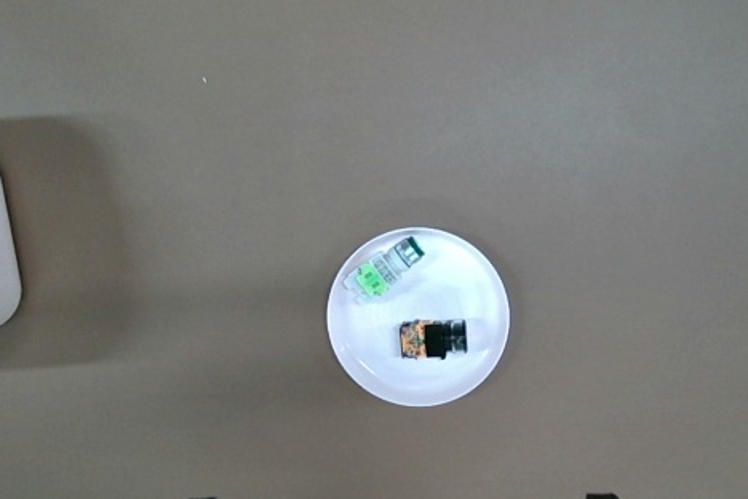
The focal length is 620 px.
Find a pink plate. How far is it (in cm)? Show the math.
Position in the image: (472, 367)
Edges: (326, 317), (510, 317)
Apparent size = 510 − 326 = 184 px
Real size ≈ 18.7 cm
Distance = focal length × real size ÷ apparent size = 620 × 18.7 ÷ 184 = 63.0 cm
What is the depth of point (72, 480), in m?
0.681
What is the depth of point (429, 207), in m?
0.627
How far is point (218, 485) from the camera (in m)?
0.677
